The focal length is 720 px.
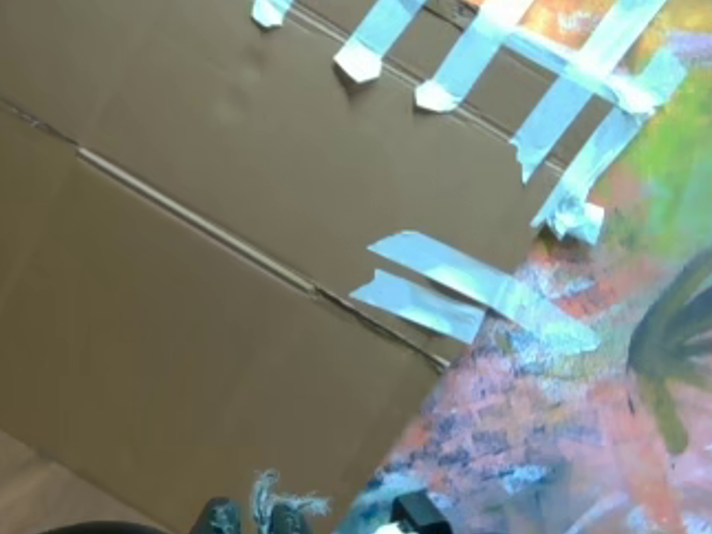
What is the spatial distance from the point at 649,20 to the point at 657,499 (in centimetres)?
64.7

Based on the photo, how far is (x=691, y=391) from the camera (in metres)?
1.036

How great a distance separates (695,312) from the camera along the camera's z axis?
1016 mm

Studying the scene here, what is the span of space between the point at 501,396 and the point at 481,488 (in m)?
0.142

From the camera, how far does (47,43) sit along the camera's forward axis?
936 millimetres

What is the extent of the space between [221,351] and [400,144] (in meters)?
0.379

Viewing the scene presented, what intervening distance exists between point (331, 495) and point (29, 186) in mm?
623

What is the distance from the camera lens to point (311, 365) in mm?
1014

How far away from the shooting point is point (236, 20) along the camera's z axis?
0.935 metres

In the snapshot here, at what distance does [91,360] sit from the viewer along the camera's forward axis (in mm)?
1010

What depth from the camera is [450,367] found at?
101.6 cm

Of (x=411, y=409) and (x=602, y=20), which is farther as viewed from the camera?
(x=411, y=409)

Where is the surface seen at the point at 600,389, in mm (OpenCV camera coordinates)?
(332, 169, 1033)

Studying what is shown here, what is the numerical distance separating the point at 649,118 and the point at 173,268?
65.7 cm

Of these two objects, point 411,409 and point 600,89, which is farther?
point 411,409

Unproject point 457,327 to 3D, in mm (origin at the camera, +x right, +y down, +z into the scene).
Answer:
(135, 83, 1004)

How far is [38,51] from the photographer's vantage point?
93.7cm

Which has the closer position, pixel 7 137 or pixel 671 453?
pixel 7 137

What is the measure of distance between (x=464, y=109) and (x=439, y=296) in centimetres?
24.9

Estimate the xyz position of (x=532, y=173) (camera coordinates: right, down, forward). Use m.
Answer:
(0.226, -0.122, 0.973)

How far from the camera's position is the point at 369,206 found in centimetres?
97.5
